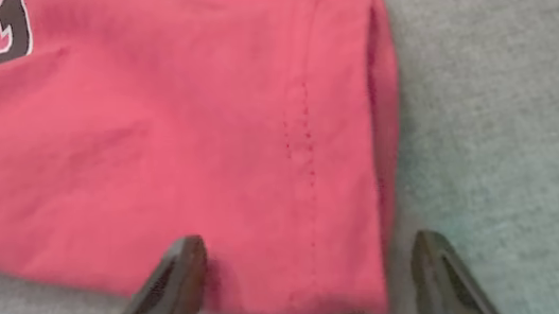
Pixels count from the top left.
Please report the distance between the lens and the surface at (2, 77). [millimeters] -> Looks like 179 millimeters.
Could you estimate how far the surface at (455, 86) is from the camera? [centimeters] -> 11.7 centimeters from the camera.
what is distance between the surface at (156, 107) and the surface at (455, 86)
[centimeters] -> It's about 7.7 centimeters.
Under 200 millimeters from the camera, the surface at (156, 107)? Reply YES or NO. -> YES
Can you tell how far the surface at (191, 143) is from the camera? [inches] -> 5.0 inches.
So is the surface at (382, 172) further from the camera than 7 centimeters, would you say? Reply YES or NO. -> YES
